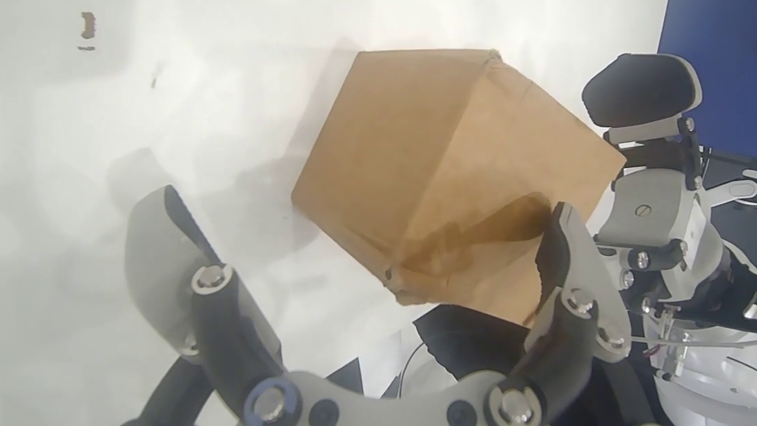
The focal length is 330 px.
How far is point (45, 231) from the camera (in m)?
0.103
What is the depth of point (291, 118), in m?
0.144
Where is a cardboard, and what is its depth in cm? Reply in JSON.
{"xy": [440, 164], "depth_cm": 9.8}
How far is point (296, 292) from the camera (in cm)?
17.5
